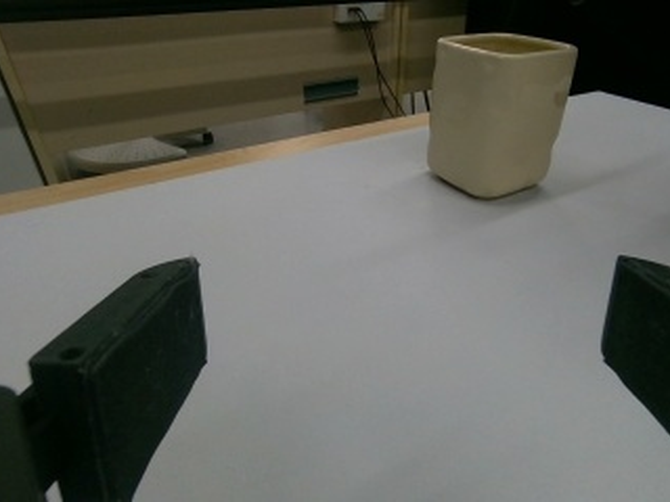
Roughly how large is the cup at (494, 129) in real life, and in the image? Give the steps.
Actual span ≈ 13.4 cm
Opposite edges: (484, 198), (509, 34)
Apparent span = √((509 - 484)² + (198 - 34)²) = 166 px
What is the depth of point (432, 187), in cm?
37.6
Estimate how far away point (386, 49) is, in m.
1.56
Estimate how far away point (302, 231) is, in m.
0.32
